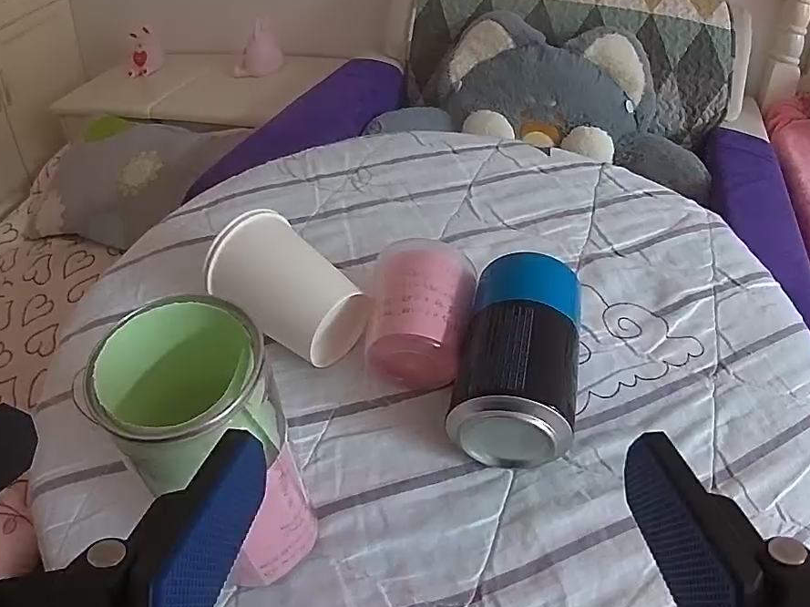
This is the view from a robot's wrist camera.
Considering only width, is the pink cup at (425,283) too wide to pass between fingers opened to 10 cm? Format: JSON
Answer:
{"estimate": false}
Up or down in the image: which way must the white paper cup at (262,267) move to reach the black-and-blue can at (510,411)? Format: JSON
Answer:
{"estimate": "down"}
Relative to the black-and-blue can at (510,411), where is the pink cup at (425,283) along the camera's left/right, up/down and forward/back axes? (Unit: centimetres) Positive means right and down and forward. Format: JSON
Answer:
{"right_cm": -4.2, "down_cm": -6.1, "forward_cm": 6.2}
